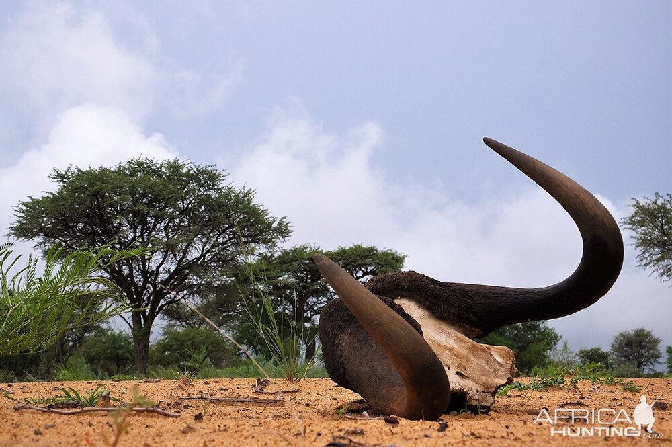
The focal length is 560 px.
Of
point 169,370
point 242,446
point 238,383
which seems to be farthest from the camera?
point 169,370

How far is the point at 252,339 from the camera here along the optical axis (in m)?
19.1

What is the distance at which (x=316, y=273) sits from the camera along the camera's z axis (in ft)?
73.6

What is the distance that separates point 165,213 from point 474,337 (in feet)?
58.2

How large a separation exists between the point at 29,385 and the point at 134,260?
576 inches

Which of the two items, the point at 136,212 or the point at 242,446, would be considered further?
the point at 136,212

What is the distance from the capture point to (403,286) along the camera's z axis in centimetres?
389

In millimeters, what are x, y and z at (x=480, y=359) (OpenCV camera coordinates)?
(932, 882, 3590)

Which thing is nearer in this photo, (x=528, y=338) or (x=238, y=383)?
(x=238, y=383)

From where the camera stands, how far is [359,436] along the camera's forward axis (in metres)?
2.44

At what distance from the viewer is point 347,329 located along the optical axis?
3.71 meters

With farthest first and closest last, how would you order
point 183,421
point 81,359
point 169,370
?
1. point 81,359
2. point 169,370
3. point 183,421

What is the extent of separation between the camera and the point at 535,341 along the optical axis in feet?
56.5

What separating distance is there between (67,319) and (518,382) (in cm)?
462

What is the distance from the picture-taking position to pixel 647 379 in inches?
301

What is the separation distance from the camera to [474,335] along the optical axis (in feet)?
12.8

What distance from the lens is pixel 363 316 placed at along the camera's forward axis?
2760 mm

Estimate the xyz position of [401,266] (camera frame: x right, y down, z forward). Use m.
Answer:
(2.65, 1.74, 22.47)

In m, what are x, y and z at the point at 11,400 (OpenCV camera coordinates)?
(-2.64, 1.45, 4.52)

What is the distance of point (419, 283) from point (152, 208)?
17.9 m

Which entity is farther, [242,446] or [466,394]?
[466,394]

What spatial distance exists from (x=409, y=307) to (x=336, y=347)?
573 millimetres

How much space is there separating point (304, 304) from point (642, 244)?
518 inches
